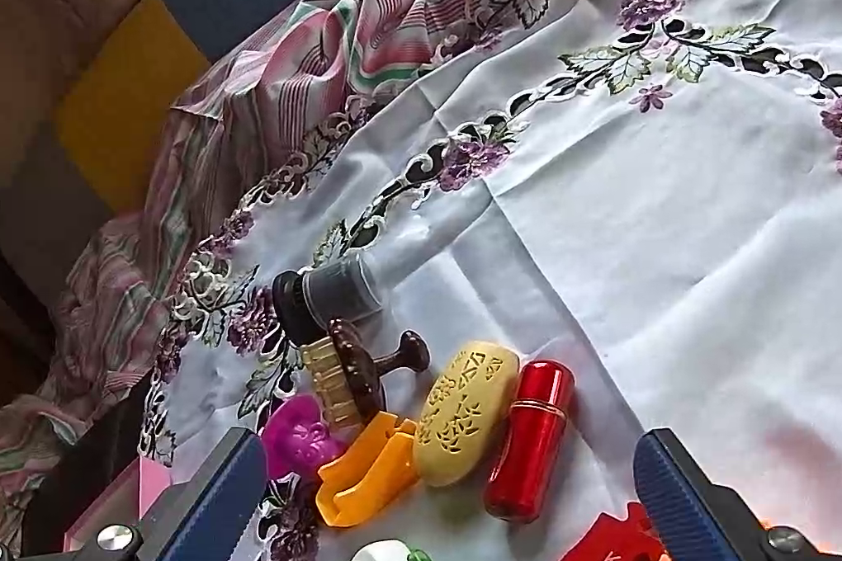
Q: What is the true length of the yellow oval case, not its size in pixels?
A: 75 mm
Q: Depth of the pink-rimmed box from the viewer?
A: 359 mm
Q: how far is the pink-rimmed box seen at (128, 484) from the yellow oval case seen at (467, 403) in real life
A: 340 mm
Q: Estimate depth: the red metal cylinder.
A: 208 mm
